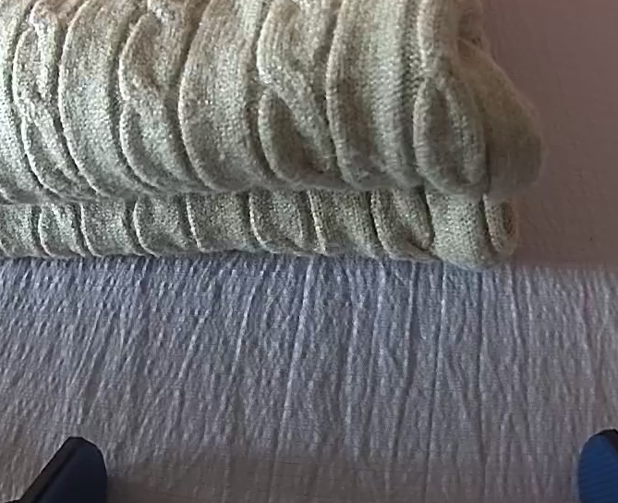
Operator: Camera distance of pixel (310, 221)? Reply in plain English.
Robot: Pixel (310, 221) sits 12 cm from the camera.
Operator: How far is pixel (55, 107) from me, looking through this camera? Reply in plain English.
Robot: The distance between the camera and pixel (55, 107) comes out to 10 cm.
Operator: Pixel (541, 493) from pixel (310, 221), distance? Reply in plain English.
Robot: The distance from pixel (541, 493) to pixel (310, 221) is 8 cm.
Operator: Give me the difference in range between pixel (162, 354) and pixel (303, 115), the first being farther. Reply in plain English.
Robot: The range offset of pixel (162, 354) beyond pixel (303, 115) is 4 cm.
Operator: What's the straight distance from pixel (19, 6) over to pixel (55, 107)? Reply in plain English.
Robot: The vector from pixel (19, 6) to pixel (55, 107) has a length of 3 cm.
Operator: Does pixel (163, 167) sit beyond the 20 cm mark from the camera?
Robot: no
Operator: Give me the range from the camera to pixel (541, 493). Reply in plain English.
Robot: The camera is separated from pixel (541, 493) by 10 cm.
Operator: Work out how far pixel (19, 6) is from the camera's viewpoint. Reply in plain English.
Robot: The depth at pixel (19, 6) is 10 cm.
